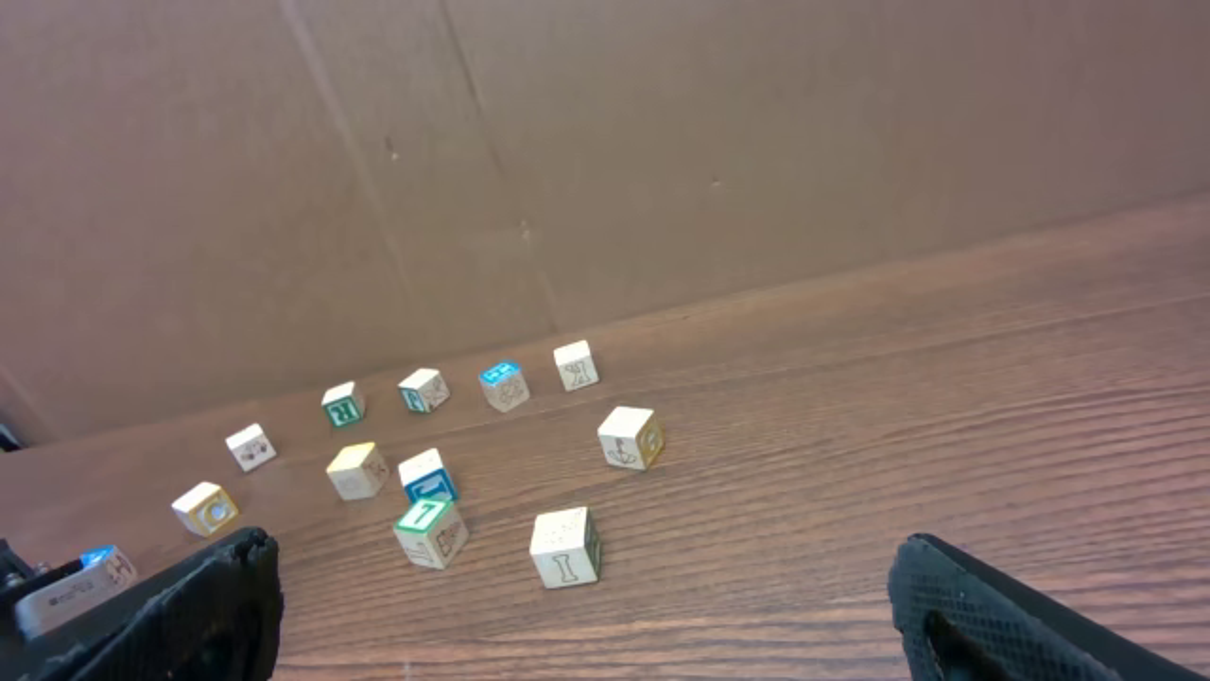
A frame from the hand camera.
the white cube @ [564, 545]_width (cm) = 3.8
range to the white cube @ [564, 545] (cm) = 32.6
